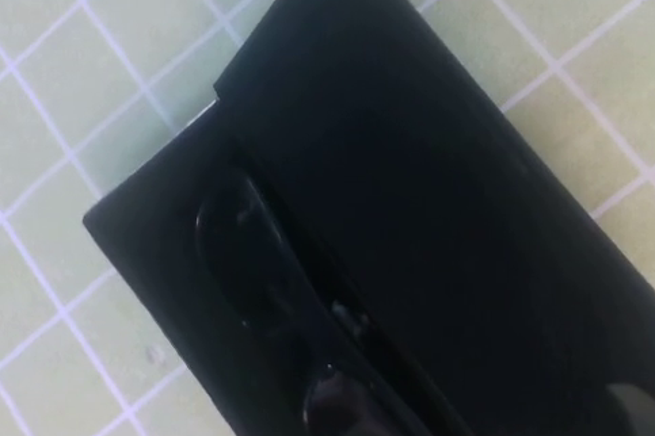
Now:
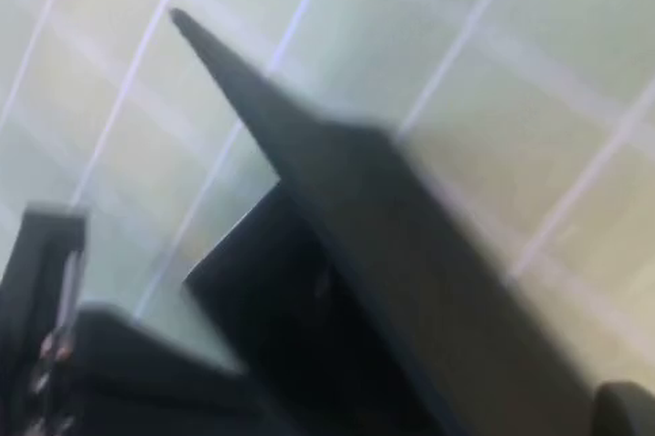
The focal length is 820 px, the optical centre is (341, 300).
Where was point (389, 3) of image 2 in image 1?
hidden
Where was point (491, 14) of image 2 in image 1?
hidden
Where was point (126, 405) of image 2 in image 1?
moved
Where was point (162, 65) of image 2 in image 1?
out of view
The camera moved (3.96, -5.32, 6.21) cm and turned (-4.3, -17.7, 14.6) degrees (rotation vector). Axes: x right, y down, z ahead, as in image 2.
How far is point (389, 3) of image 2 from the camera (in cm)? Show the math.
In image 1: hidden, so can't triangulate
Depth by eye: about 23.1 cm
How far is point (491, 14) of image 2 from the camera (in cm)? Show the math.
In image 1: hidden, so can't triangulate
Depth by eye: about 21.7 cm
